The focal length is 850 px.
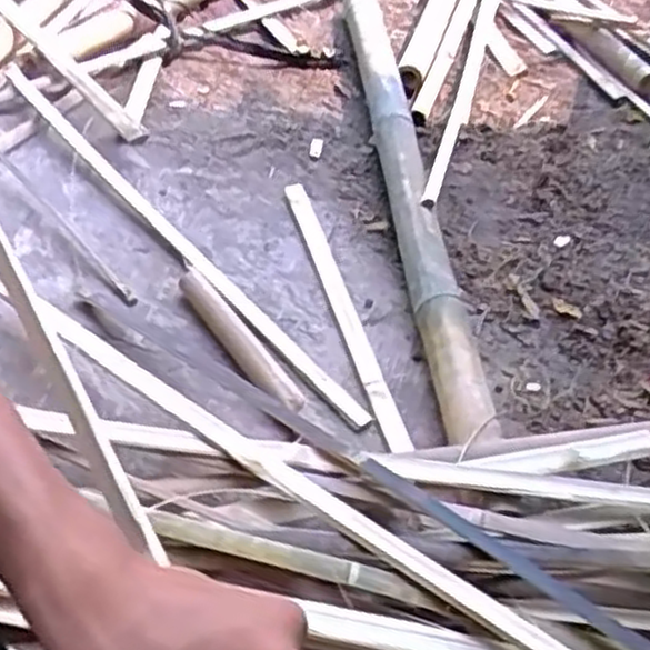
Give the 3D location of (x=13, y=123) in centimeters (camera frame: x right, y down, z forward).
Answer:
(-48.4, -31.4, 135.1)

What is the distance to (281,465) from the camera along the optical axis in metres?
0.807

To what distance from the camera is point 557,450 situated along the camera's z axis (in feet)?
2.775

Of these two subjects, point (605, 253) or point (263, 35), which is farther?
point (263, 35)

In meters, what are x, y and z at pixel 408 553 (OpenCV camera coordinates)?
(0.071, 0.195, 0.730)

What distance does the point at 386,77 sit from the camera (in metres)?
1.473

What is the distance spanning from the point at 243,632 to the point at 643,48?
1.689 metres

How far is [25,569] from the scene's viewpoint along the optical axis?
0.336 m

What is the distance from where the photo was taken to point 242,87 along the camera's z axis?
1529 mm

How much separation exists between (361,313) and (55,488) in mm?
757

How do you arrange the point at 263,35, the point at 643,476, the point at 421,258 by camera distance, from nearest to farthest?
the point at 643,476 → the point at 421,258 → the point at 263,35

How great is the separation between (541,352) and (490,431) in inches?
8.33

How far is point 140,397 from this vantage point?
2.859 feet

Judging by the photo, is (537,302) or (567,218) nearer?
(537,302)

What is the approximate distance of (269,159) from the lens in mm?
1355

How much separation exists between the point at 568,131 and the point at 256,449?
89.7cm

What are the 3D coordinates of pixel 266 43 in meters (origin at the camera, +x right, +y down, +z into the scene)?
(-0.111, -0.533, 1.617)

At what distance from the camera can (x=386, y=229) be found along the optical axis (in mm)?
1219

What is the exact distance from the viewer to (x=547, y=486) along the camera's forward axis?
826 millimetres

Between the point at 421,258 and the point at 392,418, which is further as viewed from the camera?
the point at 421,258

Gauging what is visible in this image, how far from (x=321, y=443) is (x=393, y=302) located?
0.313 m

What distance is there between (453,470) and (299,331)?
0.302 meters

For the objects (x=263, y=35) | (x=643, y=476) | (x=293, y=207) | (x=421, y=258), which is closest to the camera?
(x=643, y=476)
